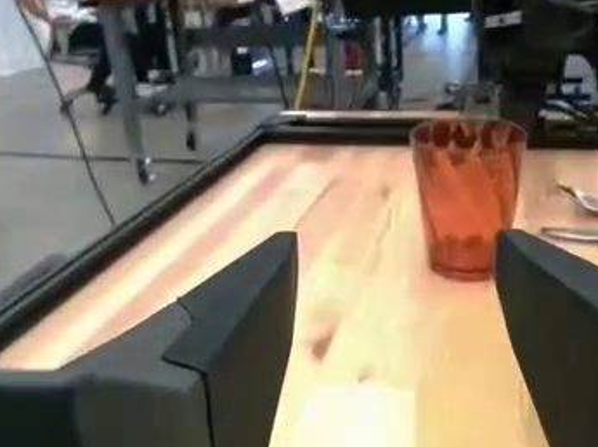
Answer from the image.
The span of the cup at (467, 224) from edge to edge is 2.9in.
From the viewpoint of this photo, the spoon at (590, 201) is 22.2in away.
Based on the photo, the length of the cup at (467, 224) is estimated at 5.2in.
